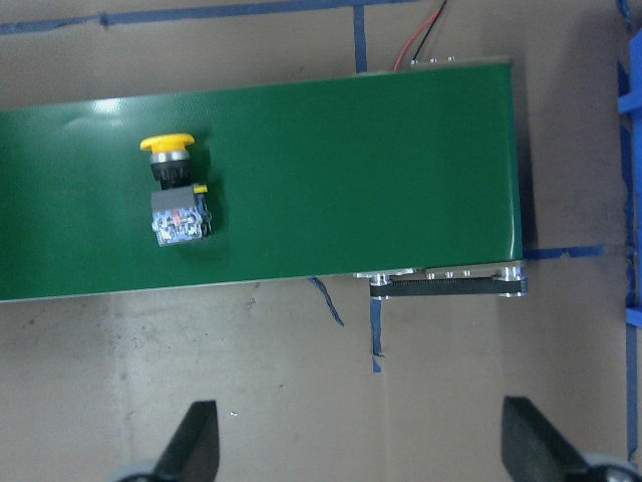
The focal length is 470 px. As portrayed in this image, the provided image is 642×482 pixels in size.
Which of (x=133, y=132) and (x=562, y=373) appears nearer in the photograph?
(x=133, y=132)

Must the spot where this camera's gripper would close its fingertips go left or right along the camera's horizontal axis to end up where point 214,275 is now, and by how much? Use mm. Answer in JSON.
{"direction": "left", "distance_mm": 98}

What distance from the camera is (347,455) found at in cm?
44.9

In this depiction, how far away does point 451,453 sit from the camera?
44.7 cm

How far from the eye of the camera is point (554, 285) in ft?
1.430

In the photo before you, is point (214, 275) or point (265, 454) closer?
point (214, 275)

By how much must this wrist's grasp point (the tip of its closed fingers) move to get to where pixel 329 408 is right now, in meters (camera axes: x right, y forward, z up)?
(-0.006, 0.287, -0.102)

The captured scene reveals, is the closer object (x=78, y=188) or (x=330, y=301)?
(x=78, y=188)

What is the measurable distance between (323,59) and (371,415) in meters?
0.336

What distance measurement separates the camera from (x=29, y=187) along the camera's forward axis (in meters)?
0.369

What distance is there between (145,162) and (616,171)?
413 millimetres

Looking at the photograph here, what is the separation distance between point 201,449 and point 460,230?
282mm

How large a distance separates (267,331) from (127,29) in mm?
309

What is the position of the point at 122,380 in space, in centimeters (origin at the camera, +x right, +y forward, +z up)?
(-19.3, 44.9, -13.4)

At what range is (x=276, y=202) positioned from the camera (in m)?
0.366

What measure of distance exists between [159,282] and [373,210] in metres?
0.178

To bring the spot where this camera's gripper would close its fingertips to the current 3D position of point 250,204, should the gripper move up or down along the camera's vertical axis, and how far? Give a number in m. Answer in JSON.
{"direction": "up", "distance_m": 0.086}

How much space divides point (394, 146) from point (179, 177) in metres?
0.167

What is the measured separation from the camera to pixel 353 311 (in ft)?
1.448

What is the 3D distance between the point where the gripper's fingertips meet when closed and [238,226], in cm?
23.2

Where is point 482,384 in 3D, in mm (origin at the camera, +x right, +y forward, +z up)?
(151, 443, -136)

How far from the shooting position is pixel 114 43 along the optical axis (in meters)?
0.430

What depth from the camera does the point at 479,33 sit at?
0.423 metres

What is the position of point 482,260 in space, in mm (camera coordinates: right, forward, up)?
(123, 362, -15)

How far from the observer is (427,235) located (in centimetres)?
36.3
